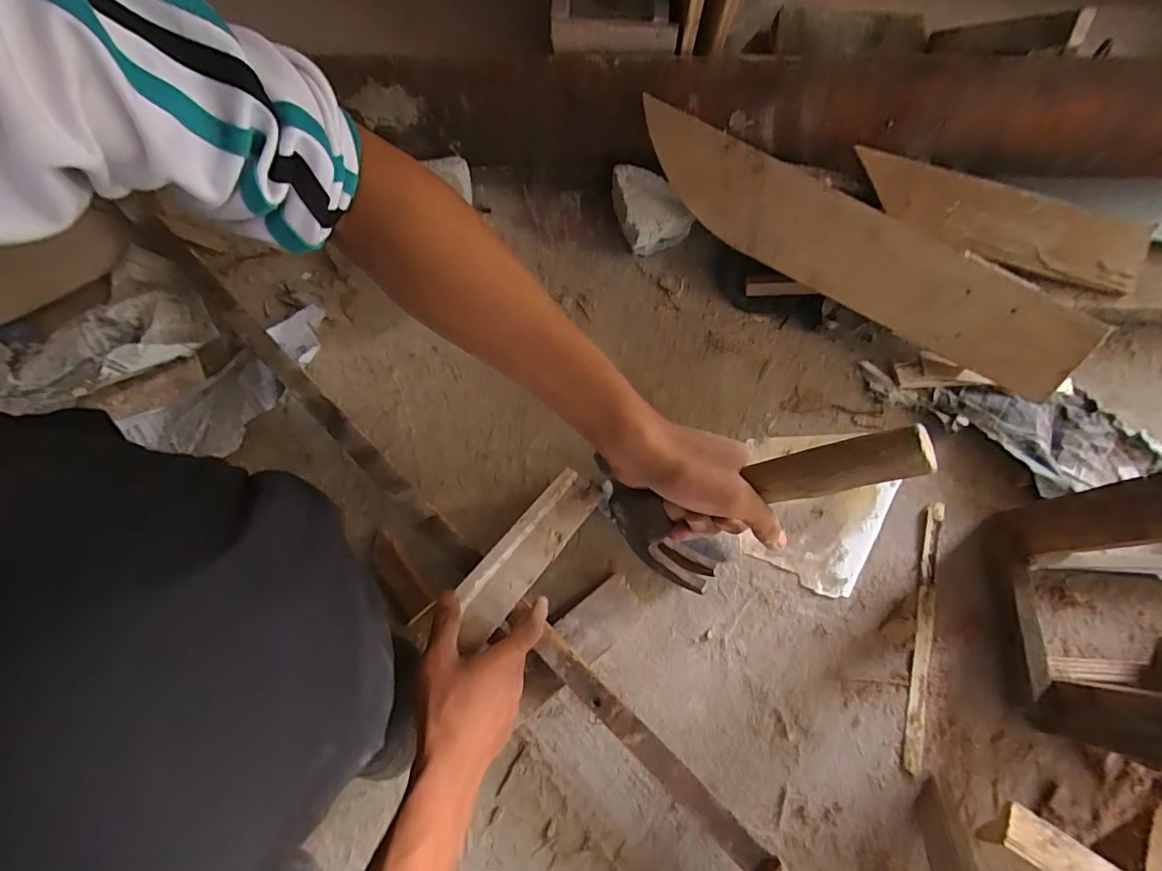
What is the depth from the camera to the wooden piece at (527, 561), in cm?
49.5
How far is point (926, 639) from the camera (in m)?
0.54
